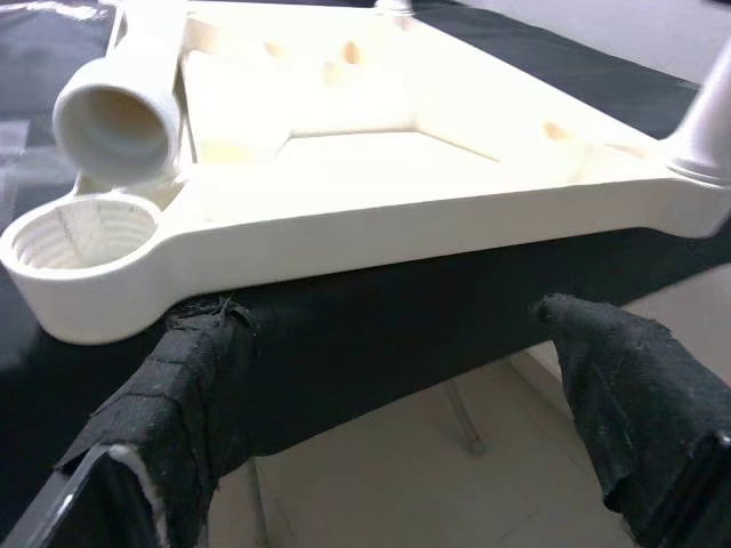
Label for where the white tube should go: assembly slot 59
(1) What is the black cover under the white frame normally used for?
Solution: Covering and protecting a table
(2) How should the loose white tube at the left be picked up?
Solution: Grip it gently but firmly around its outside so it doesn't roll or slip.
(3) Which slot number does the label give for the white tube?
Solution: The label says the white tube should go in assembly slot 59.
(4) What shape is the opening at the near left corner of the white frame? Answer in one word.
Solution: Round
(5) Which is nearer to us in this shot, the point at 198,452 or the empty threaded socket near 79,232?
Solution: point at 198,452
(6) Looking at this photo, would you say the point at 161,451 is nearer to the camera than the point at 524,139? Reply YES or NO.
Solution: YES
